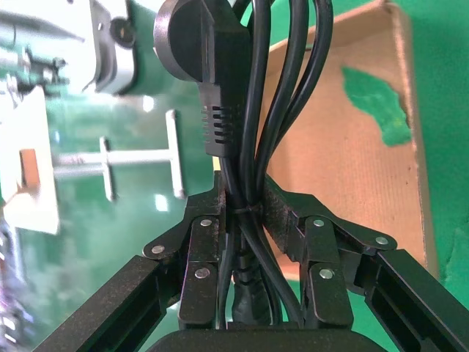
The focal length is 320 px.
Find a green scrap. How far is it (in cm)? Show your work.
Position in the image: (373, 97)
Edges: (349, 67), (408, 140)
Size in pixels = √((408 − 349)² + (140 − 67)²) = 94 px
True size ≈ 8.4 cm
Depth = focal length × true size ÷ size in pixels = 320 × 8.4 ÷ 94 = 28.6 cm
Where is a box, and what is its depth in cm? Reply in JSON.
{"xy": [334, 163], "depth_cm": 31.5}
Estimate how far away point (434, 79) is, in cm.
25.4
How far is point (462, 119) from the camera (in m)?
0.24
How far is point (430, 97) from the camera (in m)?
0.26
